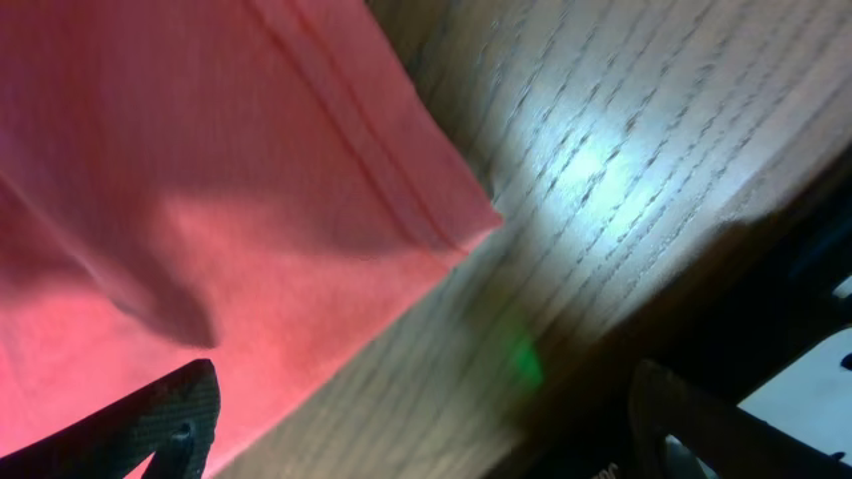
How far should the hand move laterally to line up with the red fabric at [244, 204]? Give it in cm. Just the number. Use signs: + is left.
=> +4.2
How far forward is the red fabric at [244, 204], measured from the fingertips along where the gripper points? Give it in cm. Just the number.
=> 2.4
